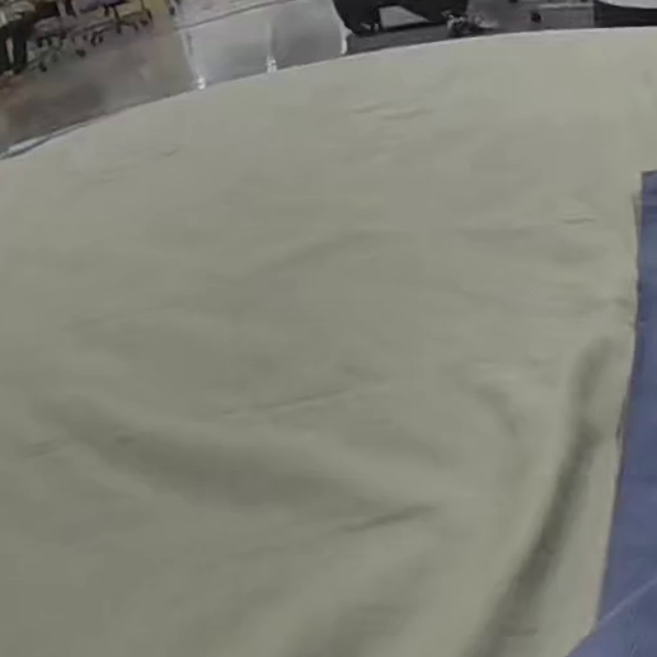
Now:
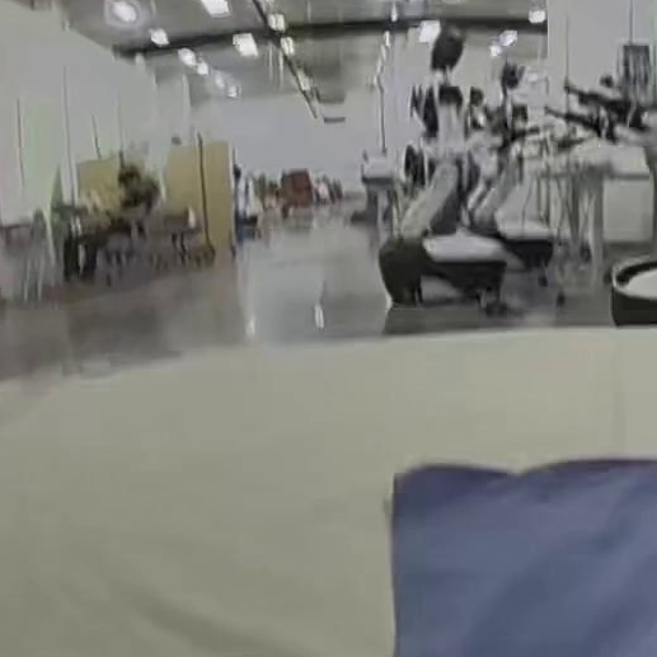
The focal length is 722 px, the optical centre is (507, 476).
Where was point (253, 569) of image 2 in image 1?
[244, 346]
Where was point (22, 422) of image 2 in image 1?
out of view
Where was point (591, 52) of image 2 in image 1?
out of view
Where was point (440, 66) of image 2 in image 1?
out of view
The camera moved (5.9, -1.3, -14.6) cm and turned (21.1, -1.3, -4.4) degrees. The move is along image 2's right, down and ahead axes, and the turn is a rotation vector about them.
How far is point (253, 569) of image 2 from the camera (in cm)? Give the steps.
Same point in image 1: (244, 346)
Lens distortion: too large to triangulate
Depth ≈ 49.8 cm
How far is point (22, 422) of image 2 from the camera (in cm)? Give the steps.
Same point in image 1: out of view, so can't triangulate
Depth ≈ 86.2 cm
